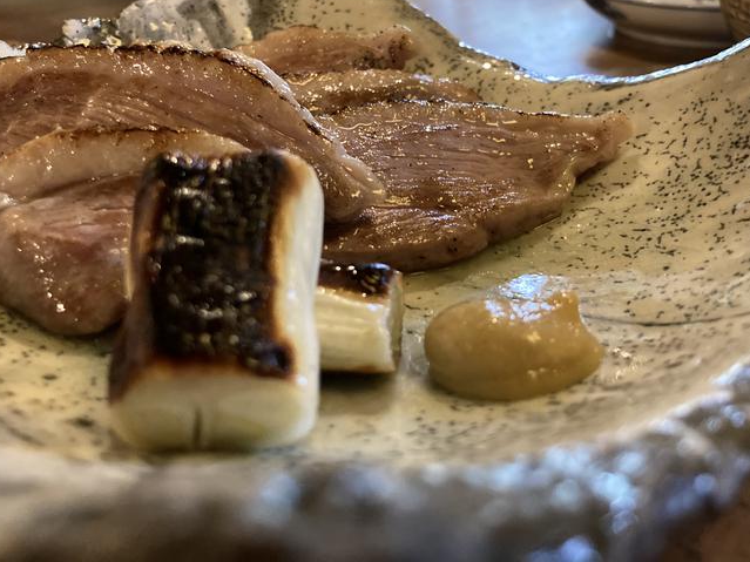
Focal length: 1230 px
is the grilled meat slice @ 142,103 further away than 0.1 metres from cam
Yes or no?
yes
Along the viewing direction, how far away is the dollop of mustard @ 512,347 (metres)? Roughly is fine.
0.17 metres
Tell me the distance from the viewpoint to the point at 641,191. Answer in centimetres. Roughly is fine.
23 centimetres
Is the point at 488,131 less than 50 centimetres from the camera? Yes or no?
yes
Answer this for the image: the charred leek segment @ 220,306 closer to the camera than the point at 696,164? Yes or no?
yes
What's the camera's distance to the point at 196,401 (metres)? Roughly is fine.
0.15 metres
